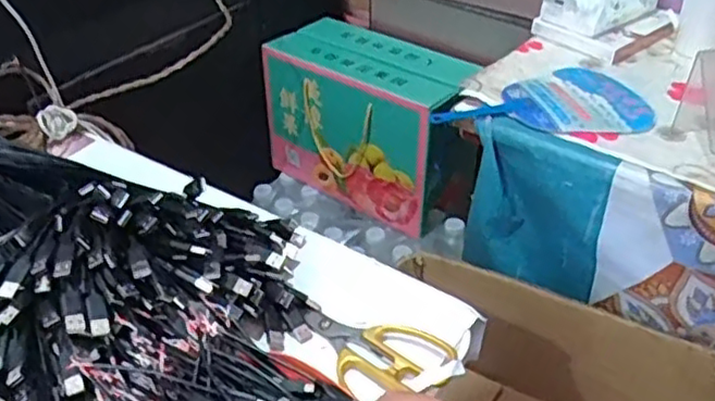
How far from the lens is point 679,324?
757mm

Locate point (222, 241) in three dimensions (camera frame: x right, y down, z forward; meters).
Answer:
(-0.112, 0.034, 0.575)

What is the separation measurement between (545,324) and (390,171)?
32.8 cm

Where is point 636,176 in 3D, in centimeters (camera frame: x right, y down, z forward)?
(28.6, -2.5, 70.9)

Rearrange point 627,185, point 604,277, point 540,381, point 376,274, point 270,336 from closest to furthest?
1. point 270,336
2. point 376,274
3. point 627,185
4. point 604,277
5. point 540,381

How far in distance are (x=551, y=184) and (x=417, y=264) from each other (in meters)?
0.229

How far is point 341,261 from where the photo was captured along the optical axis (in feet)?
2.126

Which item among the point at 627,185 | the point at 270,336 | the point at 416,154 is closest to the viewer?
the point at 270,336

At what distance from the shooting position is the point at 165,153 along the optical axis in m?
1.066

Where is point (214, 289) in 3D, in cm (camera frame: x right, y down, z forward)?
(-10.8, 6.8, 52.5)

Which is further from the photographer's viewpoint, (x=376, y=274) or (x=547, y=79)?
(x=547, y=79)

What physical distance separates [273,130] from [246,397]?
0.790 m

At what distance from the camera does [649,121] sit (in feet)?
2.582

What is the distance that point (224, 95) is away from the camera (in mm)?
1098

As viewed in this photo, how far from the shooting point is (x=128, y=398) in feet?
1.486

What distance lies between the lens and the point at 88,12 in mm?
964

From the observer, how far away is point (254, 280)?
56.4 centimetres

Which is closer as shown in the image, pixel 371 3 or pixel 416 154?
pixel 416 154

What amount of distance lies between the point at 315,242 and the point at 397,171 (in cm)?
39.8

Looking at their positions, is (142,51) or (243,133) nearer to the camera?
(142,51)

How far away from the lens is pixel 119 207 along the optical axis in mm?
522

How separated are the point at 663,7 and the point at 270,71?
1.968 ft

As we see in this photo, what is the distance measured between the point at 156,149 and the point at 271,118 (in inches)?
8.25
